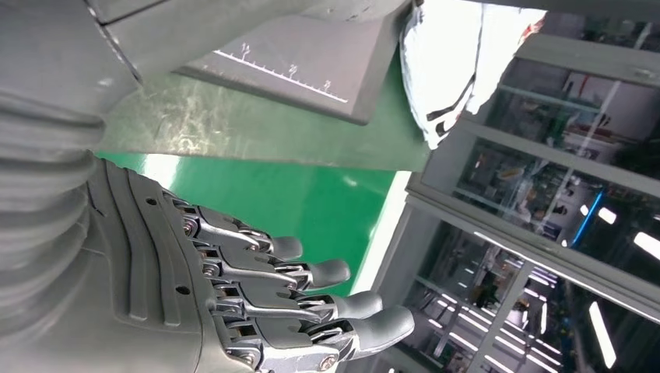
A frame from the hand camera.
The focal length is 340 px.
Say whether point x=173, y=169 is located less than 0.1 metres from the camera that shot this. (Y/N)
N
